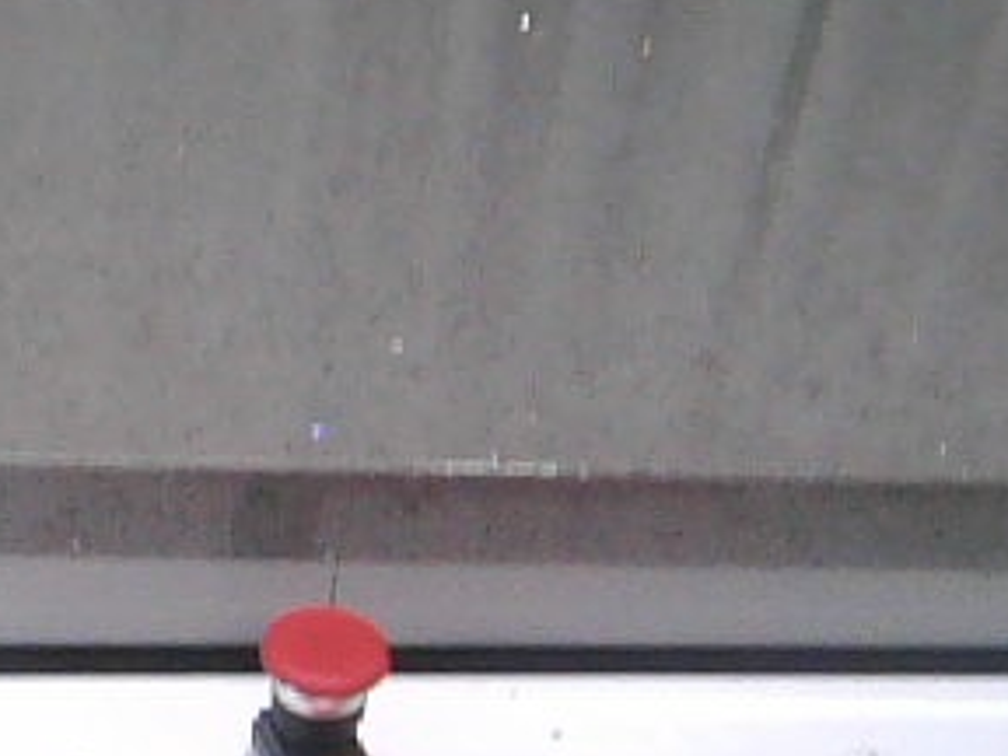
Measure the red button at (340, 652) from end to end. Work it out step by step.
Real size ≈ 3.6 cm
Opposite edges: (264, 652), (386, 652)
Size in the image = 386 − 264 = 122 px
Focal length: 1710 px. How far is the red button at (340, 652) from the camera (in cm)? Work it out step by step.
Distance from the camera = focal length × real size ÷ size in the image = 1710 × 3.6 ÷ 122 = 50.5 cm
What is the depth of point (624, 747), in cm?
59.2
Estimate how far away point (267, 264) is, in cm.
65.0
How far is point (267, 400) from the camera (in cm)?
57.4
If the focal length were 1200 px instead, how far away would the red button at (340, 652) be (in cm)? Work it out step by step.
Distance from the camera = focal length × real size ÷ size in the image = 1200 × 3.6 ÷ 122 = 35.4 cm
